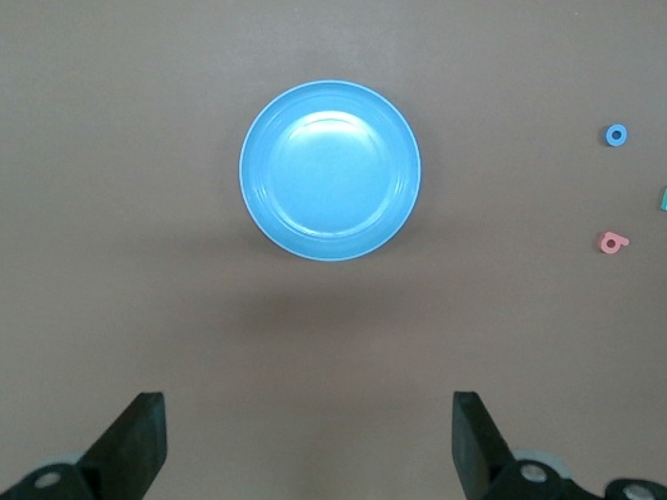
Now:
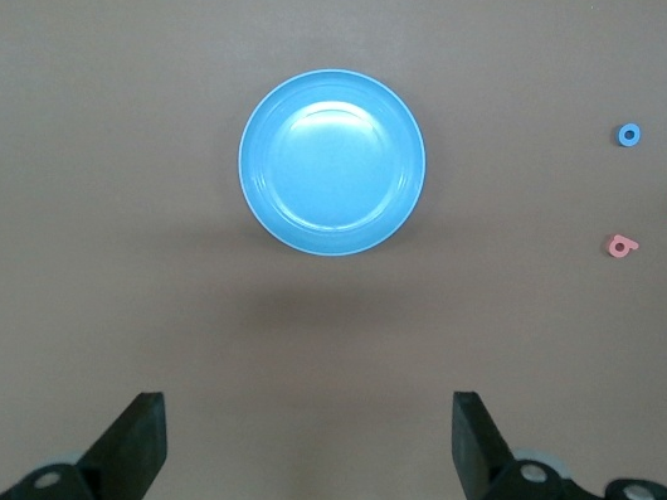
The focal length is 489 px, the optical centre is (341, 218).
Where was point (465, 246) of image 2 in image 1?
[461, 247]
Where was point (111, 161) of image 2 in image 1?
[114, 175]
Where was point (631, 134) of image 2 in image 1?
[618, 134]
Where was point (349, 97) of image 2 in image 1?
[345, 107]
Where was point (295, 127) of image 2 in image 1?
[293, 137]
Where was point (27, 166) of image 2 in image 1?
[32, 182]
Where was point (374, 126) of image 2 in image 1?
[370, 134]
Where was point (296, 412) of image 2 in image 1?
[301, 414]
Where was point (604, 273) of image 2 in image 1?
[597, 270]
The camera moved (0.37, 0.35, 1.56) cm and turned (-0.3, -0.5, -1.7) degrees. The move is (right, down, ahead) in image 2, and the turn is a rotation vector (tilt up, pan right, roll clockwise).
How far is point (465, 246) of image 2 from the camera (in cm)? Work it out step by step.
Match in image 1: (461, 247)
Lens distortion: small
Without the rotation = (461, 247) rotated by (0.3, 0.5, 1.7) degrees = (465, 248)
Shift in y = 248 - 246 = 2 px, too small to triangulate
Estimated depth ≈ 56.3 cm
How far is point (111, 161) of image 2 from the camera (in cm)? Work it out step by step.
Match in image 1: (114, 175)
Lens distortion: small
Without the rotation = (114, 175) rotated by (0.3, 0.5, 1.7) degrees = (120, 166)
Shift in x = 120 - 111 = 9 px, too small to triangulate
Estimated depth ≈ 53.4 cm
